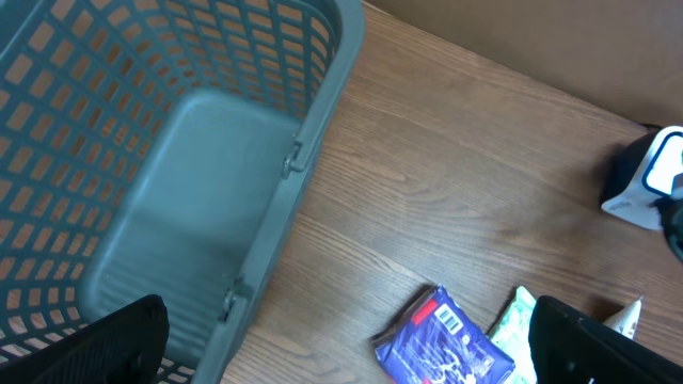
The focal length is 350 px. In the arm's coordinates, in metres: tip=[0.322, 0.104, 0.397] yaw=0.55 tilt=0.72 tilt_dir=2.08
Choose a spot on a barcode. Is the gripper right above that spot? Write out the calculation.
Barcode: pixel (444, 314)
Going straight down, the gripper lands at: (329, 292)
Gap right in the picture ≈ 0.140 m
Gap up in the picture ≈ -0.024 m
Picture right, in the arm's axes = (cos(yaw), sin(yaw)) = (cos(0.55), sin(0.55)) = (0.853, 0.523)
Picture up, in the arm's axes = (-sin(yaw), cos(yaw)) = (-0.523, 0.853)
Move = gap right × picture right + gap up × picture up = 0.140 × (0.853, 0.523) + (-0.024) × (-0.523, 0.853) = (0.132, 0.053) m
New position = tip + move = (0.322, 0.104) + (0.132, 0.053) = (0.454, 0.157) m
Length of the move = √(0.132² + 0.053²) = 0.142 m
Lined up (within 0.02 m)? 0.142 ≥ 0.02, so no
